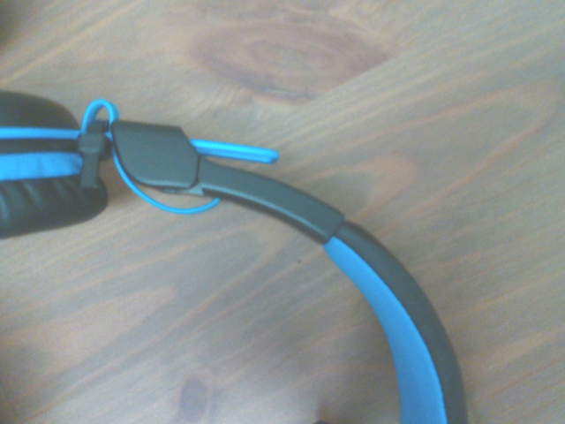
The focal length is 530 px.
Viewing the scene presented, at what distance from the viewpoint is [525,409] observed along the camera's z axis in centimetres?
15.0

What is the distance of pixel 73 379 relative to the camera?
15.9cm

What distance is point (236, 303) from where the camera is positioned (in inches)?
6.19

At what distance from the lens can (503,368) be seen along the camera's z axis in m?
0.151

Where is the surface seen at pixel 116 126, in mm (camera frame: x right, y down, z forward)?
(-38, -18, 122)

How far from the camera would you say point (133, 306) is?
0.159 meters

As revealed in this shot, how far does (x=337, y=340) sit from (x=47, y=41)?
0.415ft

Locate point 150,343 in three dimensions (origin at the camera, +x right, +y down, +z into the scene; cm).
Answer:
(-3.9, 4.0, 15.8)

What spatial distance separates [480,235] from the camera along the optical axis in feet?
0.506

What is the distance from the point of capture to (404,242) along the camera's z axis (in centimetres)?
15.6

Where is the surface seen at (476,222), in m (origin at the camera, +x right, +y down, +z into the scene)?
(0.055, 0.004, 0.155)

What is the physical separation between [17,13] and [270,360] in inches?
5.18

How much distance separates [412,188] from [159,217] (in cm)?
7.6

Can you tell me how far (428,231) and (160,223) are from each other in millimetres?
79

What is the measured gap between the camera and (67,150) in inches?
4.68

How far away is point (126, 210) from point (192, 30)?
0.192 feet

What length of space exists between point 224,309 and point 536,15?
0.126m

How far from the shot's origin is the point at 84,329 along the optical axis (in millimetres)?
160
